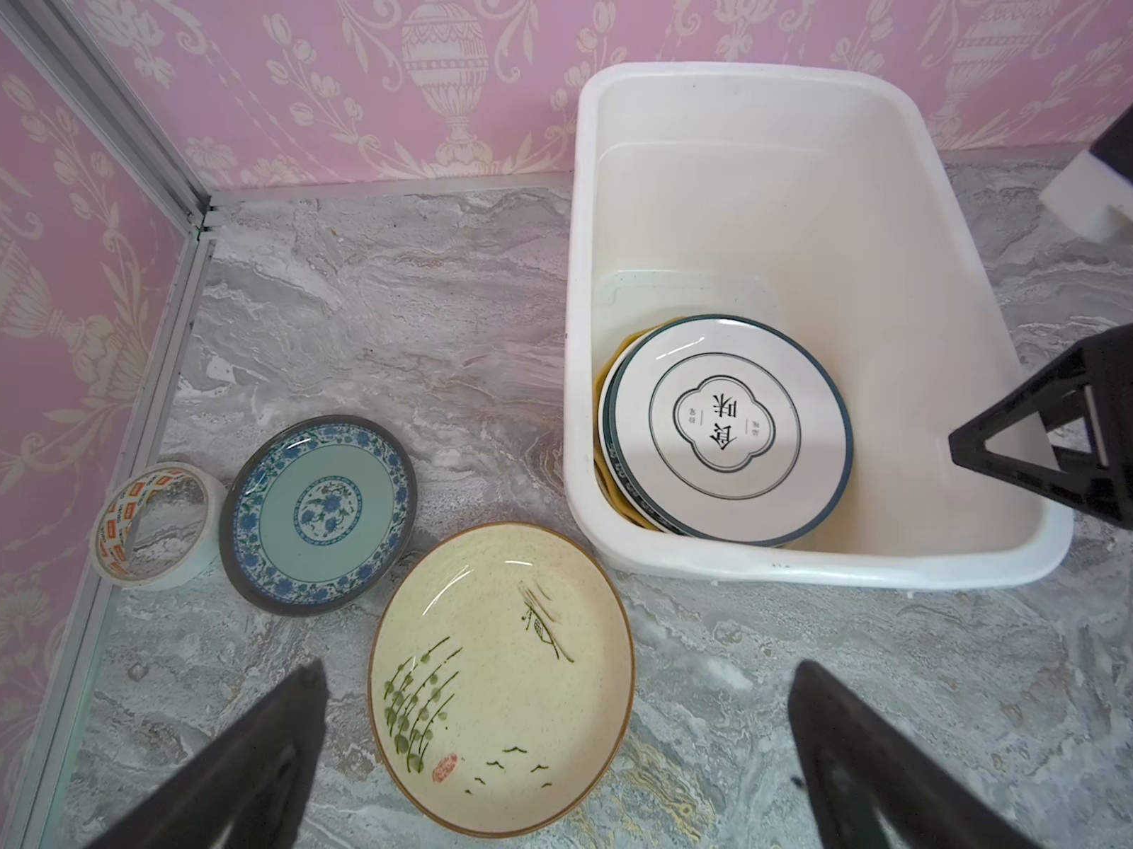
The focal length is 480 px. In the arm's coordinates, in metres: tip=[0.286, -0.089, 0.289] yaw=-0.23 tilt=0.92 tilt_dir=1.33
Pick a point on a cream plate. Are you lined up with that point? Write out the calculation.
Cream plate: at (503, 641)
Spot straight below the gripper: (545, 674)
Gap right in the picture ~ -0.030 m
Gap up in the picture ~ 0.021 m
Picture right, in the arm's axes = (cos(yaw), sin(yaw)) = (cos(-0.23), sin(-0.23)) = (0.974, -0.228)
Picture up, in the arm's axes = (-sin(yaw), cos(yaw)) = (0.228, 0.974)
Move = gap right * picture right + gap up * picture up = -0.030 * (0.974, -0.228) + 0.021 * (0.228, 0.974) = (-0.024, 0.027) m
New position = tip + move = (0.286, -0.089) + (-0.024, 0.027) = (0.262, -0.062) m
Length of the move = sqrt((-0.024)**2 + 0.027**2) = 0.036 m
Lined up (within 0.02 m)? 0.036 >= 0.02, so no
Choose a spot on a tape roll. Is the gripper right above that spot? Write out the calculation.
Tape roll: at (145, 573)
Spot straight below the gripper: (545, 674)
Gap right in the picture ~ -0.307 m
Gap up in the picture ~ 0.066 m
Picture right, in the arm's axes = (cos(yaw), sin(yaw)) = (cos(-0.23), sin(-0.23)) = (0.974, -0.228)
Picture up, in the arm's axes = (-sin(yaw), cos(yaw)) = (0.228, 0.974)
Move = gap right * picture right + gap up * picture up = -0.307 * (0.974, -0.228) + 0.066 * (0.228, 0.974) = (-0.284, 0.134) m
New position = tip + move = (0.286, -0.089) + (-0.284, 0.134) = (0.002, 0.045) m
Length of the move = sqrt((-0.284)**2 + 0.134**2) = 0.314 m
Lined up (within 0.02 m)? 0.314 >= 0.02, so no
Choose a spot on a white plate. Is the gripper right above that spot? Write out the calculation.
White plate: at (726, 426)
Spot straight below the gripper: (545, 674)
Gap right in the picture ~ 0.139 m
Gap up in the picture ~ 0.162 m
Picture right, in the arm's axes = (cos(yaw), sin(yaw)) = (cos(-0.23), sin(-0.23)) = (0.974, -0.228)
Picture up, in the arm's axes = (-sin(yaw), cos(yaw)) = (0.228, 0.974)
Move = gap right * picture right + gap up * picture up = 0.139 * (0.974, -0.228) + 0.162 * (0.228, 0.974) = (0.172, 0.126) m
New position = tip + move = (0.286, -0.089) + (0.172, 0.126) = (0.458, 0.037) m
Length of the move = sqrt(0.172**2 + 0.126**2) = 0.213 m
Lined up (within 0.02 m)? 0.213 >= 0.02, so no
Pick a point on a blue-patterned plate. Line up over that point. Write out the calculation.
Blue-patterned plate: at (319, 508)
Spot straight below the gripper: (545, 674)
Gap right in the picture ~ -0.185 m
Gap up in the picture ~ 0.115 m
Picture right, in the arm's axes = (cos(yaw), sin(yaw)) = (cos(-0.23), sin(-0.23)) = (0.974, -0.228)
Picture up, in the arm's axes = (-sin(yaw), cos(yaw)) = (0.228, 0.974)
Move = gap right * picture right + gap up * picture up = -0.185 * (0.974, -0.228) + 0.115 * (0.228, 0.974) = (-0.154, 0.154) m
New position = tip + move = (0.286, -0.089) + (-0.154, 0.154) = (0.132, 0.065) m
Length of the move = sqrt((-0.154)**2 + 0.154**2) = 0.218 m
Already lined up (within 0.02 m)? 0.218 >= 0.02, so no
